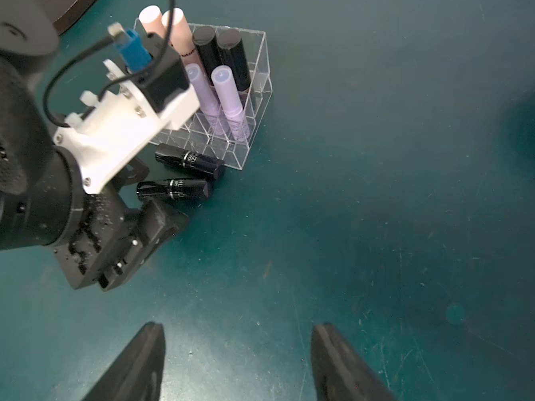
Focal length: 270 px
Which is closer, the organizer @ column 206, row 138 or the lilac tube @ column 222, row 75, to the gripper fingertips? Return JSON.
Answer: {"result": "lilac tube"}
